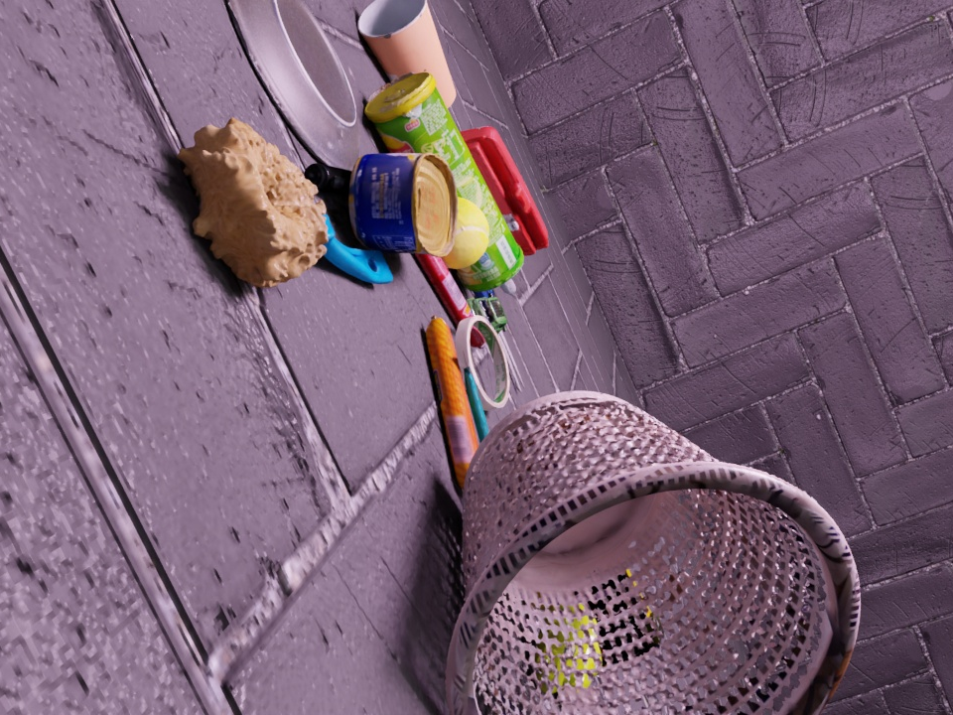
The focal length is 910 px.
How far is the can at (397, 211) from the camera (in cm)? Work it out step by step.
Edges: (349, 199), (458, 199)
True span across the view ≈ 8.2 cm
Span in pixels = 458 - 349 = 109 px
Depth = focal length · true span / span in pixels = 910 · 8.2 / 109 = 68.5 cm
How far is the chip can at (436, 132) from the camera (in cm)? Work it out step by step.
Edges: (392, 83), (506, 281)
True span across the view ≈ 22.4 cm
Span in pixels = √((506 - 392)² + (281 - 83)²) = 228 px
Depth = focal length · true span / span in pixels = 910 · 22.4 / 228 = 89.4 cm
